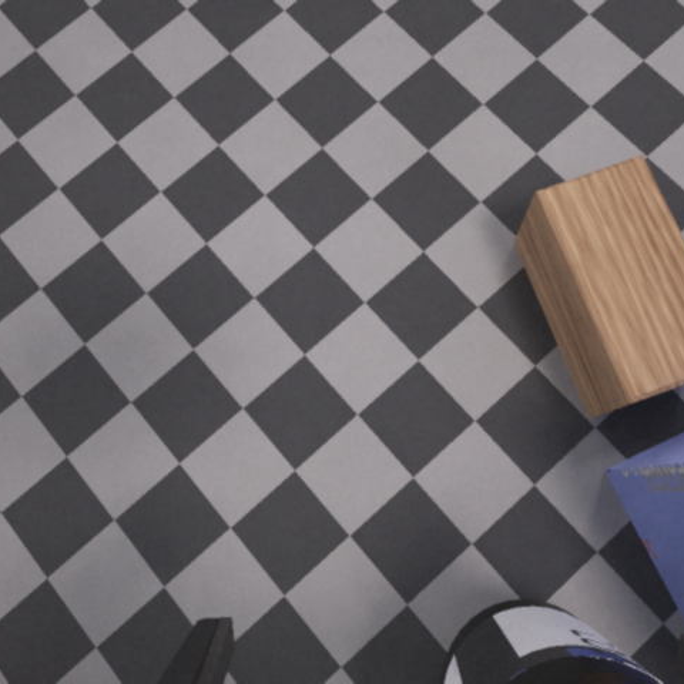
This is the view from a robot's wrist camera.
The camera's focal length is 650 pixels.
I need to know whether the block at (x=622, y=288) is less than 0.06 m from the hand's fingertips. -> No
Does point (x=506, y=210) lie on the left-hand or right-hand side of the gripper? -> Right
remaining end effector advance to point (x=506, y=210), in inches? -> About 6.4 in
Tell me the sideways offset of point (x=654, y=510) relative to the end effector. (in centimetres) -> Right by 6.6 cm
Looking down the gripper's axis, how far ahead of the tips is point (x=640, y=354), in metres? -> About 0.089 m
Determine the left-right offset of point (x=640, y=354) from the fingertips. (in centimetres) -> Right by 5.9 cm
